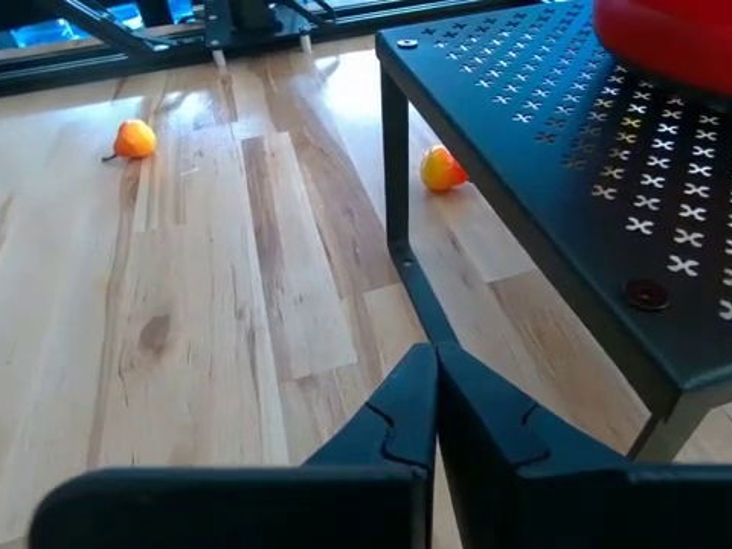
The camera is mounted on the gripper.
### Depth to the surface at 90,159, please. I need it in inches. Answer in a sentence.
The camera is 18 in from the surface at 90,159.

### For this image, determine the depth of the surface at 202,449. I need it in inches. Answer in a sentence.
It's about 9 in away.

### Say whether the surface at 255,26 is located less than 10 in from the camera that shot this.
Nope.

### Is distance camera to the surface at 116,246 smaller than 27 in?
Yep.

### Can you estimate how far the surface at 202,449 is from the surface at 270,369 in inches? Answer in a sentence.
They're about 2 in apart.

### Which sits in front relative to the camera, the surface at 227,51 or the surface at 619,382? Answer in a sentence.
The closer one is the surface at 619,382.

### What's the range from the camera to the surface at 270,369 in inches? Answer in a sentence.
That's 11 in.

